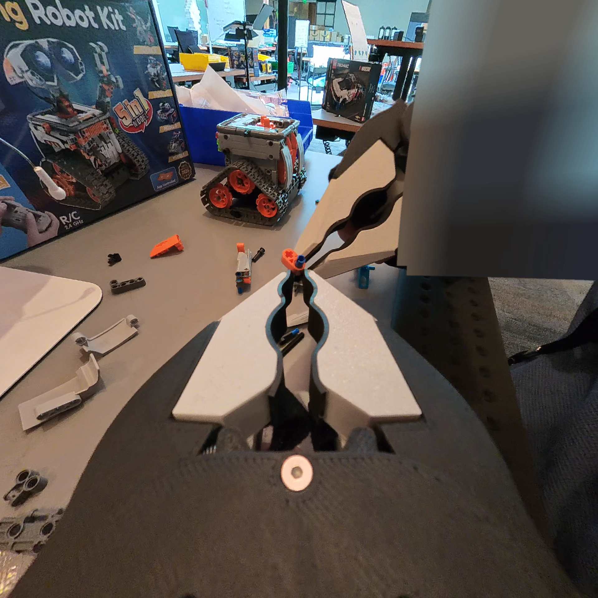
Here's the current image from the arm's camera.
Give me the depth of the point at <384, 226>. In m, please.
0.156 m
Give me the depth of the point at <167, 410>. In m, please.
0.064 m
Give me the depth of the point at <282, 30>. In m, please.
1.185 m
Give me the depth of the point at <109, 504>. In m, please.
0.048 m
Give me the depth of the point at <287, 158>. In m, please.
0.347 m
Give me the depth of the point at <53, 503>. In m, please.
0.147 m
